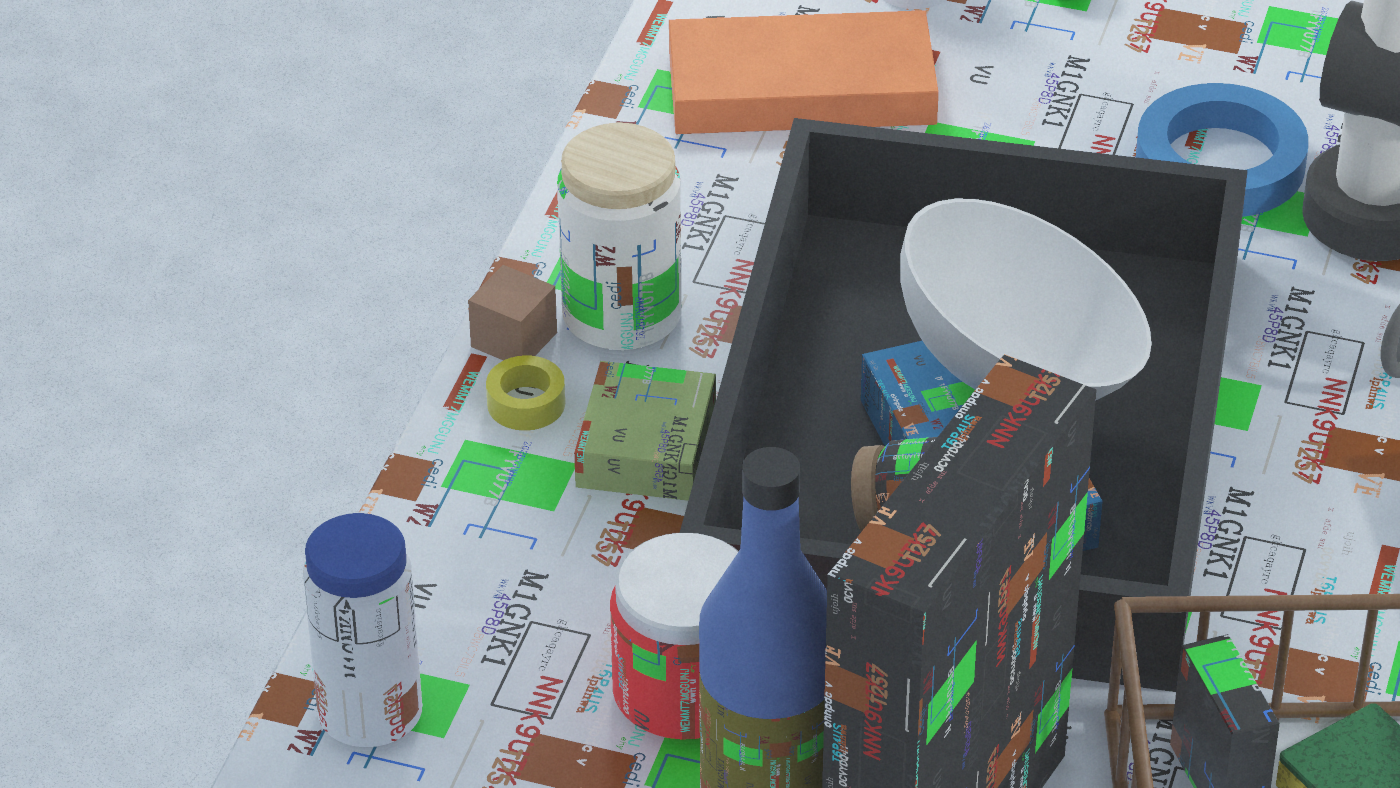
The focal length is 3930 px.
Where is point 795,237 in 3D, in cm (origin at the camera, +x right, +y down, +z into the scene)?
(6.3, -10.3, 259.2)

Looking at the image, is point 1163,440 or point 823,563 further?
point 1163,440

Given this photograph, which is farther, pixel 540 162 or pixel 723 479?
pixel 540 162

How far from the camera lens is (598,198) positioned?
2.46 m

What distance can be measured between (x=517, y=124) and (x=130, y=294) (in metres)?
0.43

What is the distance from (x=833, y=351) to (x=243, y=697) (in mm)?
938

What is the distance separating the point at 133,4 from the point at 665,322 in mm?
1607

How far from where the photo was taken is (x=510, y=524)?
2433 millimetres

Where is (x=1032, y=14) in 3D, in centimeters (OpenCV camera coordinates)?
(23.7, -27.1, 281.1)

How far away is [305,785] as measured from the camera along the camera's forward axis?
2.28m

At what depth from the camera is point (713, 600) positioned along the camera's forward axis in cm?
210.0

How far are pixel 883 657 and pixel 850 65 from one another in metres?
0.80

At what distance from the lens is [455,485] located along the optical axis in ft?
8.07

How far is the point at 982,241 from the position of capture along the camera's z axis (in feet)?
8.18

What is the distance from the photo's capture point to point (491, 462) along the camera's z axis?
8.117 ft

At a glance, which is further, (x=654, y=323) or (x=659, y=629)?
(x=654, y=323)

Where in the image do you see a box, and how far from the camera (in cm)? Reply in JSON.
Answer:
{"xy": [802, 71], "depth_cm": 271.6}

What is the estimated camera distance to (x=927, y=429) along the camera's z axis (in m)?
2.43
